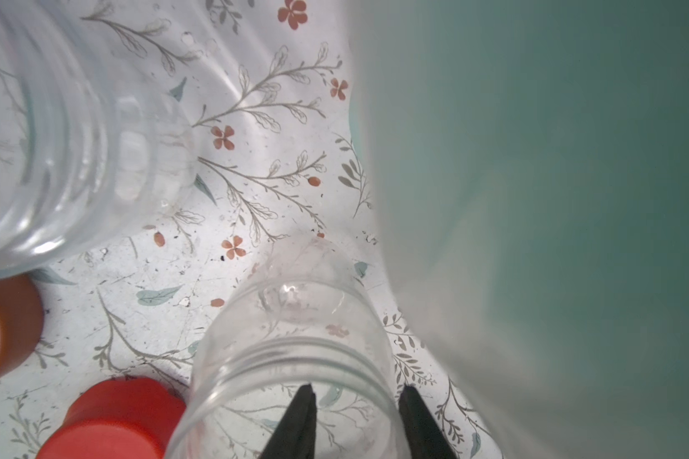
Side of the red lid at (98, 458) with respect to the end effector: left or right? left
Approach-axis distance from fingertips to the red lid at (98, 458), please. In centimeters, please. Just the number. 2.5
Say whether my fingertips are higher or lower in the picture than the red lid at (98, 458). higher
